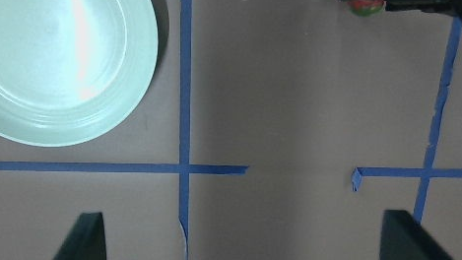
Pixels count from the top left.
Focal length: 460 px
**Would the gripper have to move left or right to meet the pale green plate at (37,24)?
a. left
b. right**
a

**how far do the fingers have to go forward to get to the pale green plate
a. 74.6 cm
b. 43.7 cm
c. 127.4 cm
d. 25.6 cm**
d

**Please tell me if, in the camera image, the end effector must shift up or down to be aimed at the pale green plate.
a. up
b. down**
a

